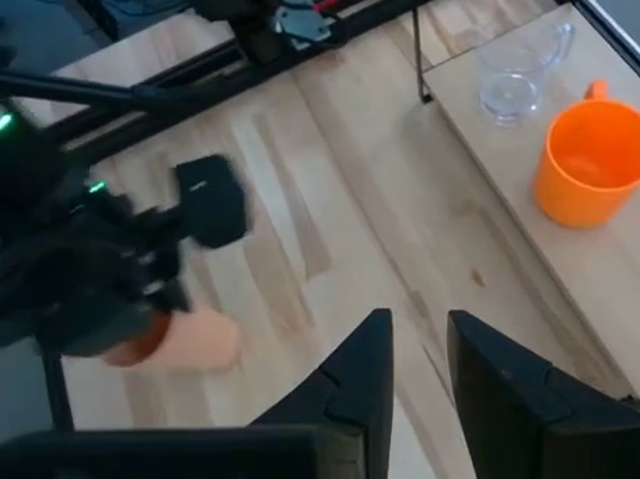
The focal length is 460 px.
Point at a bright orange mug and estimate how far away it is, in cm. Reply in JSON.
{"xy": [600, 153], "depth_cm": 41.2}
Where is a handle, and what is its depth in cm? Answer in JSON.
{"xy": [595, 93], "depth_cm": 39.4}
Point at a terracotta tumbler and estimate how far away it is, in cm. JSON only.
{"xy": [191, 341], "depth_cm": 39.5}
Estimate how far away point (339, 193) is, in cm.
53.1
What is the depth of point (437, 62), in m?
0.577
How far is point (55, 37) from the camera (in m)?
1.645
